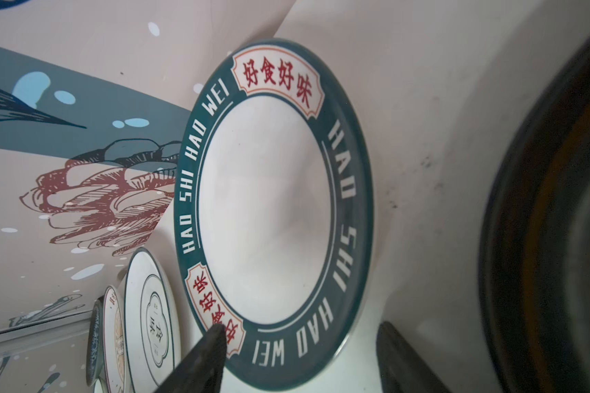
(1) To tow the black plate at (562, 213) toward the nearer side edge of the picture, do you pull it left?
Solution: no
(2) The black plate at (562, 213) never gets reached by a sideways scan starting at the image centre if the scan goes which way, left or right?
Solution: left
